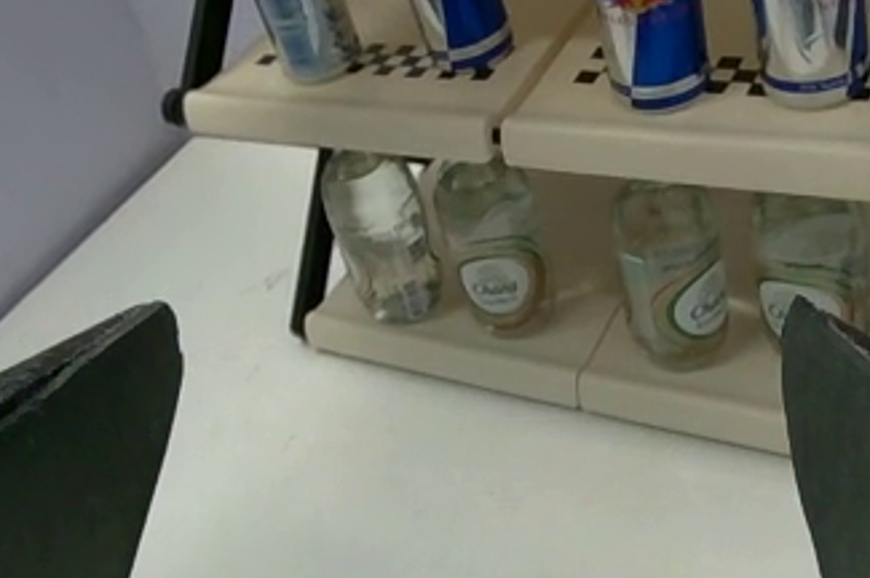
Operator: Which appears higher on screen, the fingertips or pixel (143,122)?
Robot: pixel (143,122)
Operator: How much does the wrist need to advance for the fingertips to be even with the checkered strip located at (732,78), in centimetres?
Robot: 31.7 cm
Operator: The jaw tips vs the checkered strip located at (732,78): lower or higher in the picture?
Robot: lower
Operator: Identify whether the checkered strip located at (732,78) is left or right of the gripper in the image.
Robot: right
